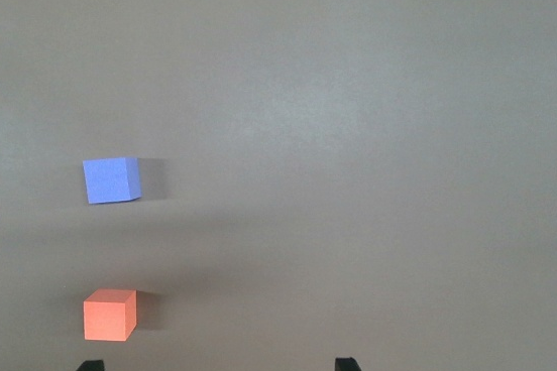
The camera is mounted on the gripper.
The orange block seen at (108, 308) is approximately 7.7 centimetres in width.
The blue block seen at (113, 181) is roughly 7.1 centimetres across.
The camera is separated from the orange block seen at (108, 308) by 57.2 centimetres.
